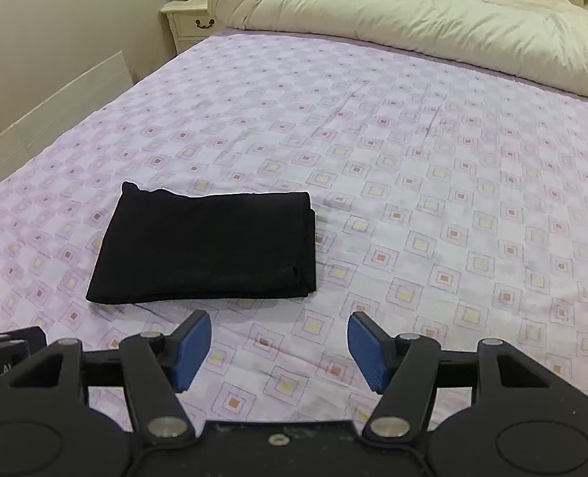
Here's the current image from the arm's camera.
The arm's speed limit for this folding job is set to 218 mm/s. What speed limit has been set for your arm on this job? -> The arm's speed limit is set to 218 mm/s.
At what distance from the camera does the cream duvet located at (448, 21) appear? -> 80.0 cm
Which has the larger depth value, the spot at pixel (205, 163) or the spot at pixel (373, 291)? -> the spot at pixel (205, 163)
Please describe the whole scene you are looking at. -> A folded piece of dark fabric lies on a wide, pale surface, like a bed, with a pattern of small squares. A puffy cream fabric runs along the far edge, and part of a cream piece of furniture shows at the back. Dark gripper parts are visible along the bottom of the view.
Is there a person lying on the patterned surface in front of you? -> No, nobody is there.
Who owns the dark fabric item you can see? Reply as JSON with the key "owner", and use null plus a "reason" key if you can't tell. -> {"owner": null, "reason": "The photo does not show who owns the item."}
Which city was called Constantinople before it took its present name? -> Istanbul
